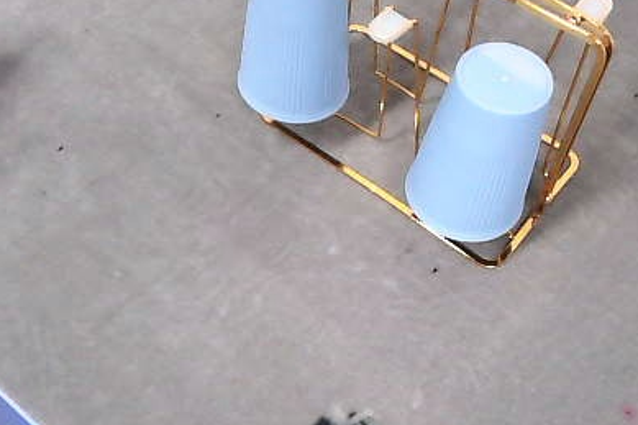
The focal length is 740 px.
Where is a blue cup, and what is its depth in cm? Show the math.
Pixel: (292, 79)
Opposite edges: (245, 23), (346, 23)
Apparent size = 346 − 245 = 101 px
True size ≈ 6.5 cm
Depth = focal length × true size ÷ apparent size = 740 × 6.5 ÷ 101 = 47.6 cm
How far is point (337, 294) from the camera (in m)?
0.514
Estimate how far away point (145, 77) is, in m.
0.596
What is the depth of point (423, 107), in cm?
59.0
